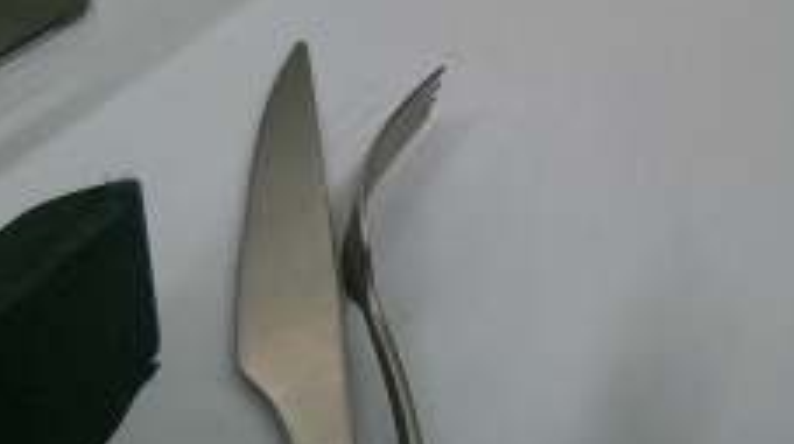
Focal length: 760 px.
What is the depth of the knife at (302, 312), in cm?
15.2
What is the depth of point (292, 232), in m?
0.169
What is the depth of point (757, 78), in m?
0.219
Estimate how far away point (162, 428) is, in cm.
14.1
